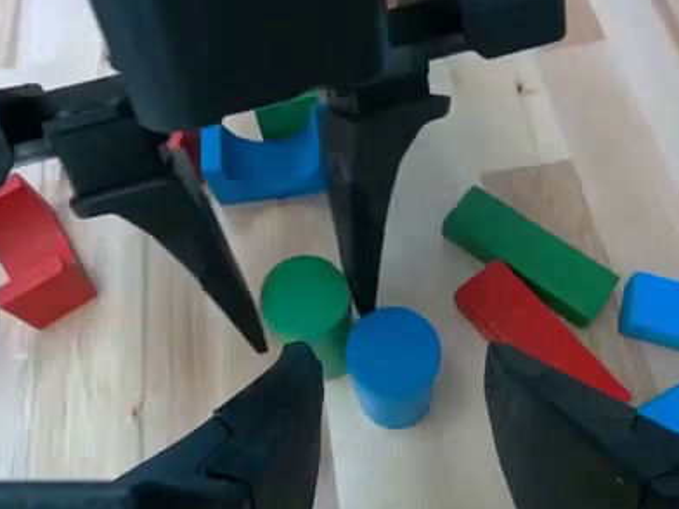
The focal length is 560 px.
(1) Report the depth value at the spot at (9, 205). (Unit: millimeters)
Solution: approx. 253 millimeters
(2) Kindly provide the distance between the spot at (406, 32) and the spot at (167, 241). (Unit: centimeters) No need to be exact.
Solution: approx. 9 centimeters
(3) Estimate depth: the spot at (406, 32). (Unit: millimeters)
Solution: approx. 166 millimeters
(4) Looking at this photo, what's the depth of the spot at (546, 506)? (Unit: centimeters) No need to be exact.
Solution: approx. 8 centimeters
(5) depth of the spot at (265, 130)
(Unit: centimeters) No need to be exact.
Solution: approx. 27 centimeters
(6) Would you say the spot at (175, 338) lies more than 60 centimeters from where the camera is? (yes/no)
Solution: no
